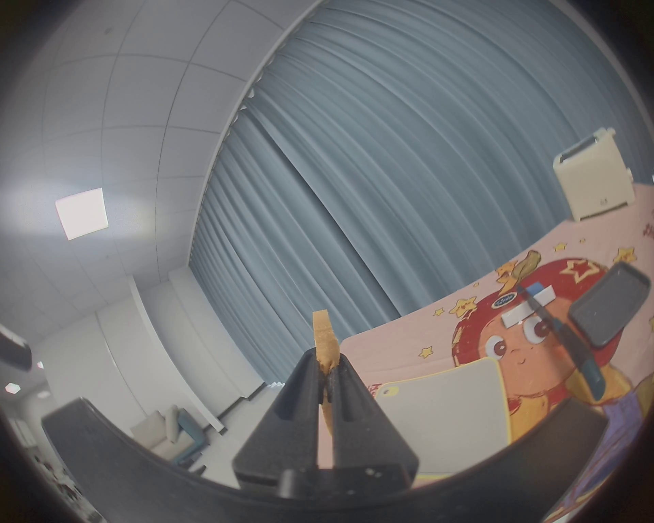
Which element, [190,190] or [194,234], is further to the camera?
[194,234]

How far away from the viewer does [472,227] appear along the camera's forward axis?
76.1 centimetres

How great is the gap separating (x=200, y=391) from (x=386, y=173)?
4.039 metres

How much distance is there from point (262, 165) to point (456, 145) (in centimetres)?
140.0

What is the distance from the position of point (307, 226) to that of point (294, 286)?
57.6 centimetres

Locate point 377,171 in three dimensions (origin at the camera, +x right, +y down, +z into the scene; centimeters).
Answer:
(28.8, -51.8, 92.9)

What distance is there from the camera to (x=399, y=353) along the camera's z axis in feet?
1.377

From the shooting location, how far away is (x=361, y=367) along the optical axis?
0.474 m

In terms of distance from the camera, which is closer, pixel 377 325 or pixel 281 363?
pixel 377 325

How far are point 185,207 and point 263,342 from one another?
2147 mm

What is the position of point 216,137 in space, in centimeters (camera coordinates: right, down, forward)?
(-119.0, -133.4, 145.9)

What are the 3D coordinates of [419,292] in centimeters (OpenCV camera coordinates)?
(55.9, 18.5, 99.3)

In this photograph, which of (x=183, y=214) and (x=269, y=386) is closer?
(x=183, y=214)

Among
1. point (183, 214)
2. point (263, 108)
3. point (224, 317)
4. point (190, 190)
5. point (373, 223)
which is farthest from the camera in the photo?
point (224, 317)

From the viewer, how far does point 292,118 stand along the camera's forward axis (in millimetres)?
1068

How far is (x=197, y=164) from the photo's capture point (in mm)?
1582

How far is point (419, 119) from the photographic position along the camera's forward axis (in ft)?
2.375

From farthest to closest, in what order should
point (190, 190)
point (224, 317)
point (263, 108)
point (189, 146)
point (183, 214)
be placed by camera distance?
point (224, 317) → point (183, 214) → point (190, 190) → point (189, 146) → point (263, 108)

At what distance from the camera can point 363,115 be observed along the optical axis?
33.59 inches

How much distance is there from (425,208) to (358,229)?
41.5 cm

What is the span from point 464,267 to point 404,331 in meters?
0.662

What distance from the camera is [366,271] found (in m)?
1.153

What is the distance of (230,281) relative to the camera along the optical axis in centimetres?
218.0
